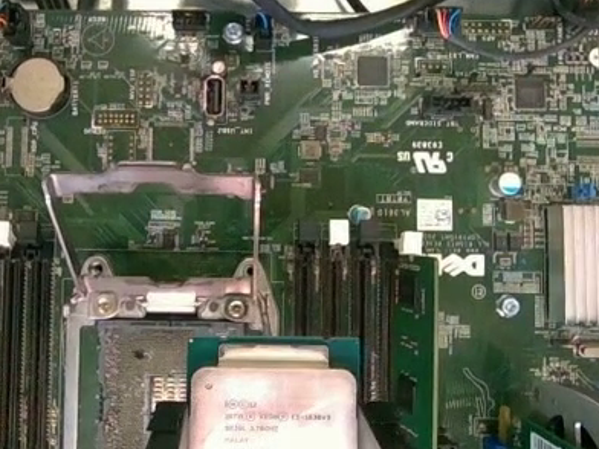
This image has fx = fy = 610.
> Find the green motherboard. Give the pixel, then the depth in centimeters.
425,122, 22.6 centimetres
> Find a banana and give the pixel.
not in the image
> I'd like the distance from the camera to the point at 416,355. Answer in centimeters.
20.1
